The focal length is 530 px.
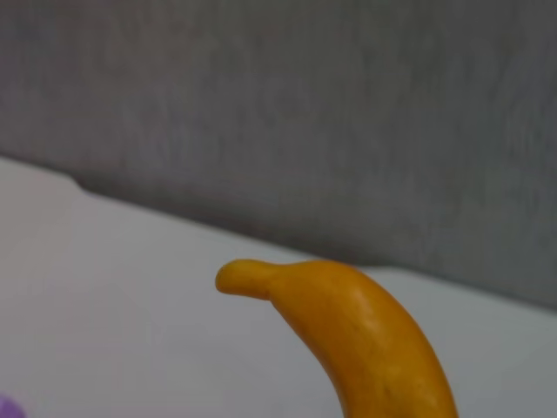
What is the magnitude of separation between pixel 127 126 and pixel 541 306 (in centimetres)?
46.3

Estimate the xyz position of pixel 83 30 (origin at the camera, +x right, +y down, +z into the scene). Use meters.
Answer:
(-0.215, -0.192, 0.568)

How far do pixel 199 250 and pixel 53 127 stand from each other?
0.274 m

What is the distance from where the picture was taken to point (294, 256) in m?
0.508

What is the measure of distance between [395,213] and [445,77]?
0.136m

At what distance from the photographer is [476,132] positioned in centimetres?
45.1

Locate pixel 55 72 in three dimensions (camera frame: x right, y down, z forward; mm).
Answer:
(-260, -156, 604)

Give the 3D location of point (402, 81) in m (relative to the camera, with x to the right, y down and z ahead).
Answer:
(0.102, -0.111, 0.458)

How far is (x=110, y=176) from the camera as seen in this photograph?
25.24 inches

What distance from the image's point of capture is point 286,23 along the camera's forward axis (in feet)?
1.567

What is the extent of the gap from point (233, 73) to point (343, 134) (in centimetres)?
12.5

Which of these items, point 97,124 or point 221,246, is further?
point 97,124

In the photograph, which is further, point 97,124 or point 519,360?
point 97,124

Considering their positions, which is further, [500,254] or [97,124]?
[97,124]

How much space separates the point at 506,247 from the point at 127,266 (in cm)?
34.3

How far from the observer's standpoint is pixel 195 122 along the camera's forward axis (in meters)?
0.562

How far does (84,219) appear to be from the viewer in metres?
0.539

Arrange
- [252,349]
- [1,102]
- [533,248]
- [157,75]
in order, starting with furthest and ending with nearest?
[1,102], [157,75], [533,248], [252,349]

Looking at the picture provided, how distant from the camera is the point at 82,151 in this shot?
640mm

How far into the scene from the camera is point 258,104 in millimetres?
523

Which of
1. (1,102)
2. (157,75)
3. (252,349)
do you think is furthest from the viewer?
(1,102)

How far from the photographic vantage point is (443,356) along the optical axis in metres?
0.410

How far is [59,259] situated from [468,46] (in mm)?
392
